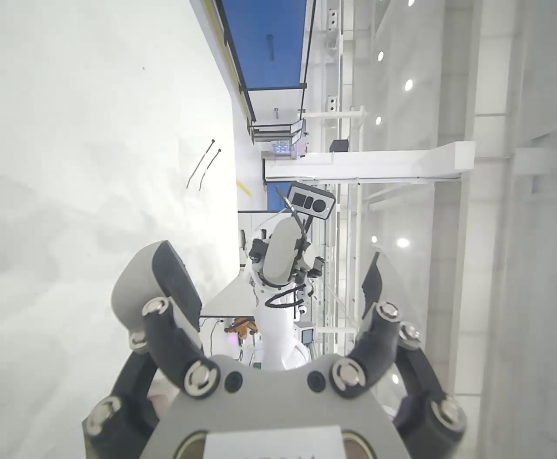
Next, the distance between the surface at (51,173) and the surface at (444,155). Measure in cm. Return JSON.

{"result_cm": 335}

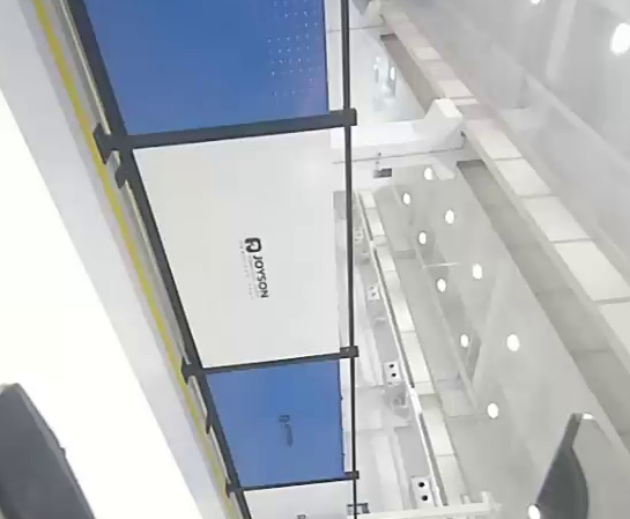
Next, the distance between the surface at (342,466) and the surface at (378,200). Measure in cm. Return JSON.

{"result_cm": 427}

